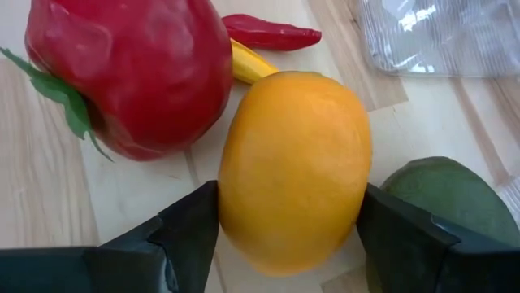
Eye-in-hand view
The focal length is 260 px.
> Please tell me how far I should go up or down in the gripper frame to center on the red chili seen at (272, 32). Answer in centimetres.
6.6 centimetres up
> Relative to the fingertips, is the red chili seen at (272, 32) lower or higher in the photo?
higher
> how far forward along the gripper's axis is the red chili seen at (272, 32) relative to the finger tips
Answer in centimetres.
5.5 centimetres
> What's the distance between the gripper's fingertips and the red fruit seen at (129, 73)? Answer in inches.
2.8 inches
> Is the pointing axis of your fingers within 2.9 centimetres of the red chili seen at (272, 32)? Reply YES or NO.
NO
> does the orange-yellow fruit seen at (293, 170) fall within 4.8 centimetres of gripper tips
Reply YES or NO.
YES
